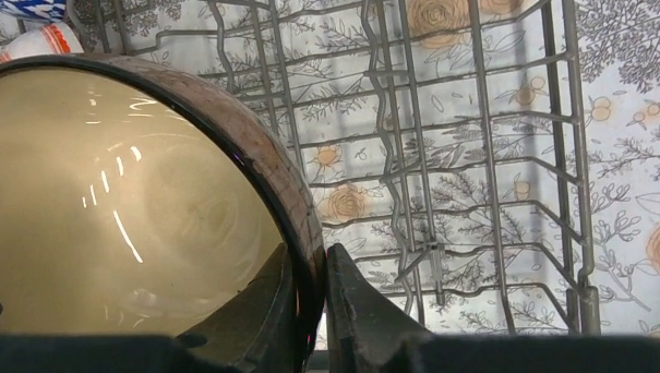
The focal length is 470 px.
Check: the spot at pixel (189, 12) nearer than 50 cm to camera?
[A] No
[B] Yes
B
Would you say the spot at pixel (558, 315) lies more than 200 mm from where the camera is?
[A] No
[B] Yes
B
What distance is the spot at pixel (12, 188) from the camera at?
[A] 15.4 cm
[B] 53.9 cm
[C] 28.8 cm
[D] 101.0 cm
A
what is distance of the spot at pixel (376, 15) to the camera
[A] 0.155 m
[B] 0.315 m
B
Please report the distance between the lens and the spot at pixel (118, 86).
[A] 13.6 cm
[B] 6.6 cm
A
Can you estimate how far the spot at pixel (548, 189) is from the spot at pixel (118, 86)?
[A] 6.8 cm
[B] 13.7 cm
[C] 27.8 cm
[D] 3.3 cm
C
